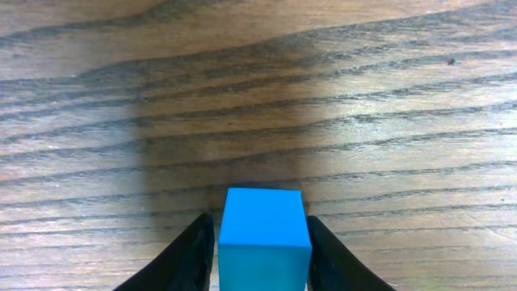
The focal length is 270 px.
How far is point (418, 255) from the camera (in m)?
0.11
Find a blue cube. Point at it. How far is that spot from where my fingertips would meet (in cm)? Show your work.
Where the fingertips would meet: at (258, 229), depth ≈ 9.9 cm
Blue cube: at (264, 241), depth ≈ 7.3 cm
Ahead = object depth - fingertip depth = 7.3 - 9.9 = -2.6 cm
Right of the fingertips ≈ 0.2 cm
Down from the fingertips ≈ -0.5 cm
Total distance = √(ahead² + right² + down²) = √((-2.6)² + 0.2² + (-0.5)²) = 2.7 cm
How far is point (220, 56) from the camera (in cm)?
7.5
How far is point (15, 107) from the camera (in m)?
0.08
